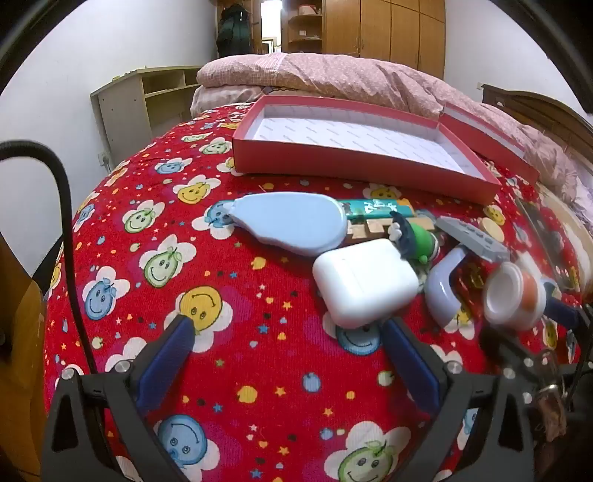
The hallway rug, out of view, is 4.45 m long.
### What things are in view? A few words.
Smiley blanket, box and lid, white case, pale blue item, tape roll, cabinets

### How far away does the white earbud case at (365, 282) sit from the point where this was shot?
10.4 centimeters

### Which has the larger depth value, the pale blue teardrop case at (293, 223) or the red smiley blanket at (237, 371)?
the pale blue teardrop case

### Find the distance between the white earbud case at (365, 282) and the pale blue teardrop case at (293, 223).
5.6 centimeters

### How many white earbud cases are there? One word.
One

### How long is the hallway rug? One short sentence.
The hallway rug is 4.45 m long.

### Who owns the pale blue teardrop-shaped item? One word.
Unknown

